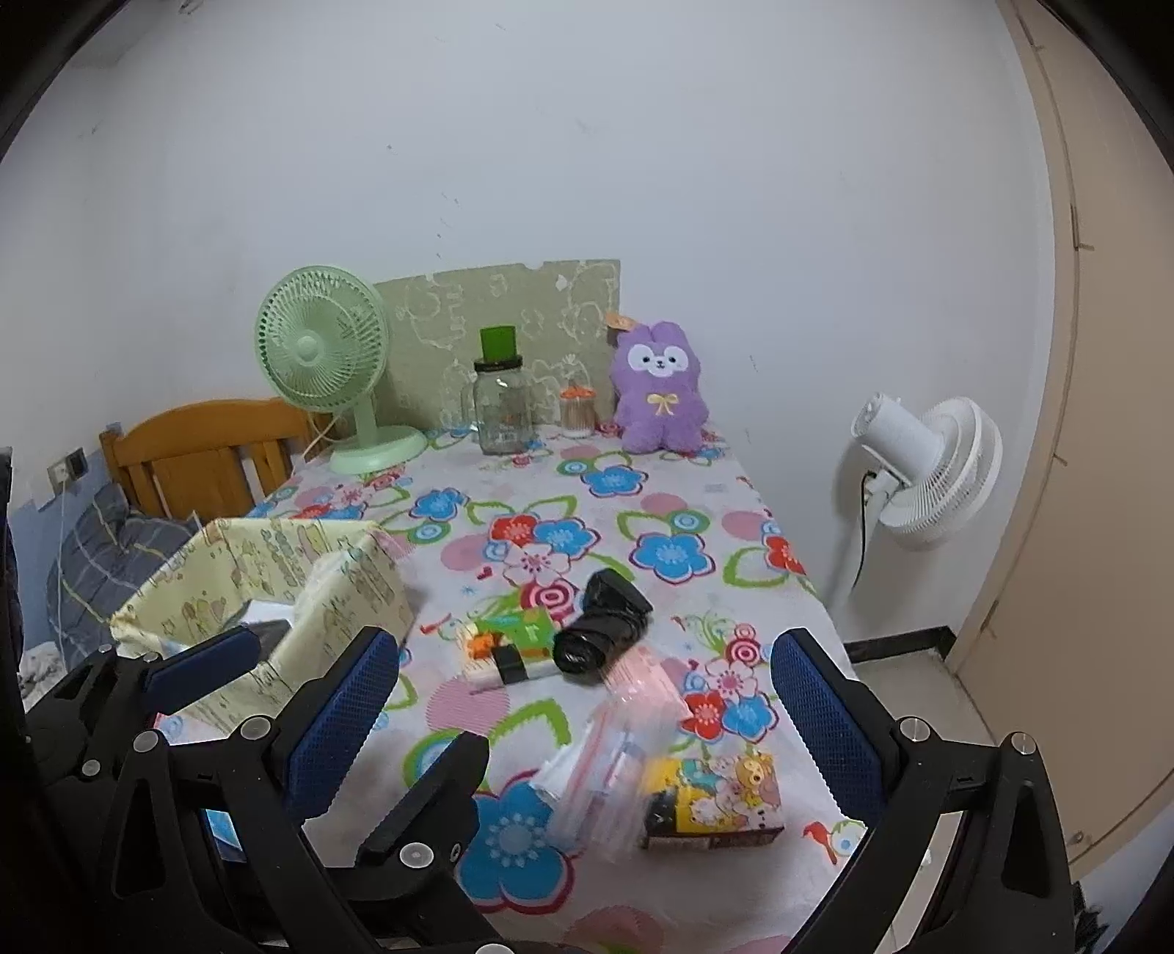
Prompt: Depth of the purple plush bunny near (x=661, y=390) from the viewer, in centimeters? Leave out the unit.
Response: 63.0

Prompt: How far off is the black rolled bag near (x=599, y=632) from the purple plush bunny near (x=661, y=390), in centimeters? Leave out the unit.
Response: 44.3

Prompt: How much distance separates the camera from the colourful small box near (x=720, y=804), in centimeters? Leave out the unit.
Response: 18.6

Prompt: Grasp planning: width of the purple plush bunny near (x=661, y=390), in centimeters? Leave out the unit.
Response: 12.7

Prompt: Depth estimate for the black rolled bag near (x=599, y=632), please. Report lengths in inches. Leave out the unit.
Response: 10.8

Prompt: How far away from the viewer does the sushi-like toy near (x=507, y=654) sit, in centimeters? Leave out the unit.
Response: 29.1

